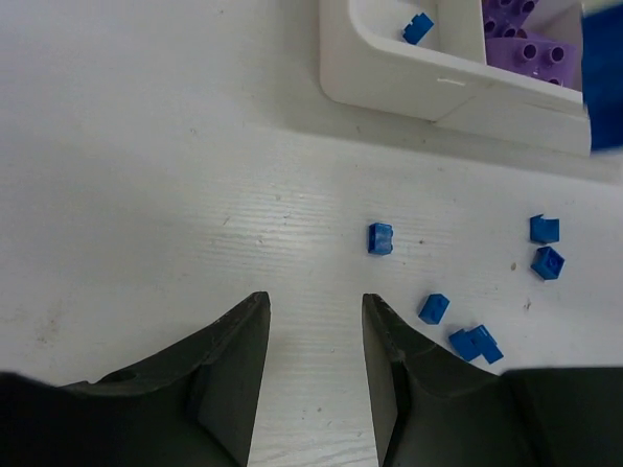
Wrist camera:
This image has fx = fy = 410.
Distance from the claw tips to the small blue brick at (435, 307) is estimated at 9.6 centimeters.
